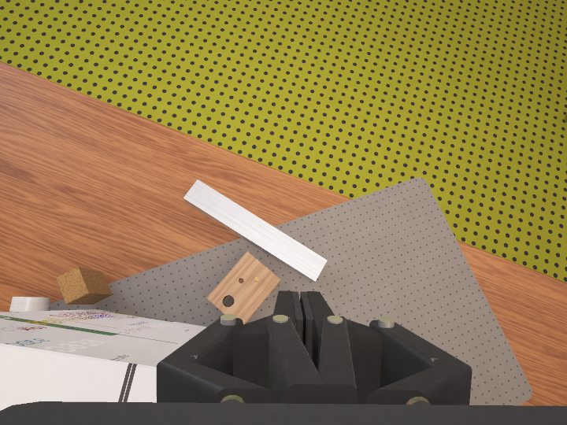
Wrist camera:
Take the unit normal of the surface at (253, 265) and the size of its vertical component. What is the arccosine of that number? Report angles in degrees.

0 deg

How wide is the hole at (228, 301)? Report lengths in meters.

0.012 meters

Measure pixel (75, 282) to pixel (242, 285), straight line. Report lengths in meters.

0.155 meters

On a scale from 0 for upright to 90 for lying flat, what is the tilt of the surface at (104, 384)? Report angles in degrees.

90 deg

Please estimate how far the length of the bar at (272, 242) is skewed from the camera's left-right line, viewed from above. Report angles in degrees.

32 deg

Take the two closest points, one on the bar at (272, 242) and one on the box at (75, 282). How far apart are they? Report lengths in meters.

0.115 meters

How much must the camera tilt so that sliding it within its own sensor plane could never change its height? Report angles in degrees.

17 deg

